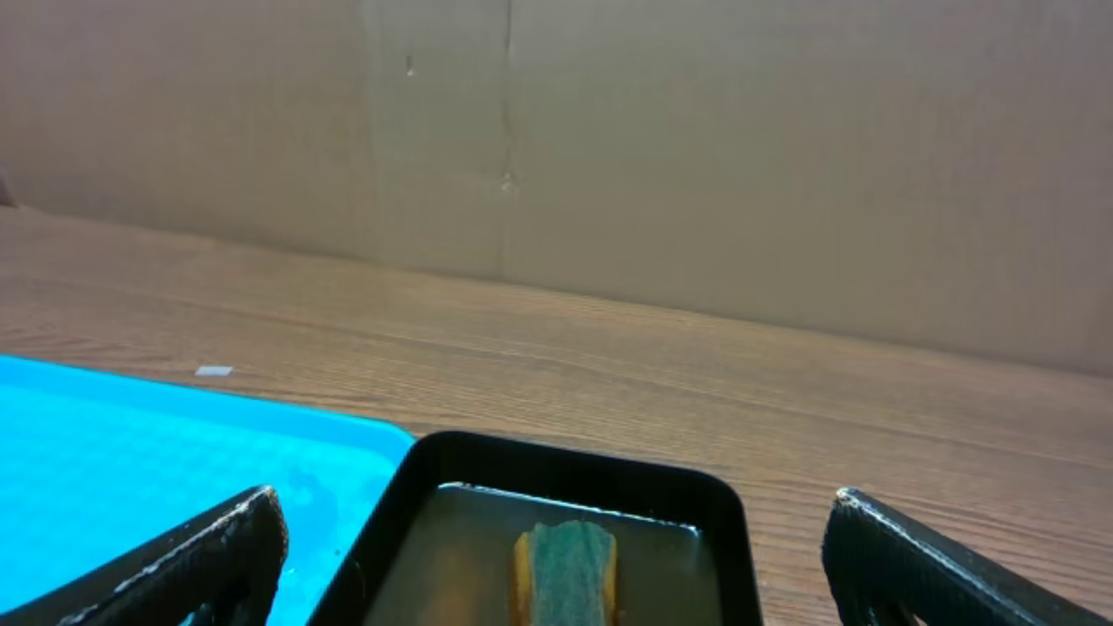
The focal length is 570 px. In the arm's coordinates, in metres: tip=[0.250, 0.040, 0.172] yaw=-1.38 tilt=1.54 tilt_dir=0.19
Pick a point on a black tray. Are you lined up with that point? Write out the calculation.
Black tray: at (666, 506)
Going straight down, the gripper lands: below the image
Offset right in the image ≈ 0.081 m
Offset up in the image ≈ 0.176 m
Image right, in the arm's axes = (cos(yaw), sin(yaw)) = (cos(-1.38), sin(-1.38)) = (0.190, -0.982)
Image up, in the arm's axes = (-sin(yaw), cos(yaw)) = (0.982, 0.190)
Move = offset right × image right + offset up × image up = 0.081 × (0.190, -0.982) + 0.176 × (0.982, 0.190) = (0.188, -0.046) m
Goal = tip + move = (0.250, 0.040) + (0.188, -0.046) = (0.438, -0.006) m
Distance to move = √(0.188² + (-0.046)²) = 0.194 m
Lined up (within 0.02 m)? 0.194 ≥ 0.02, so no
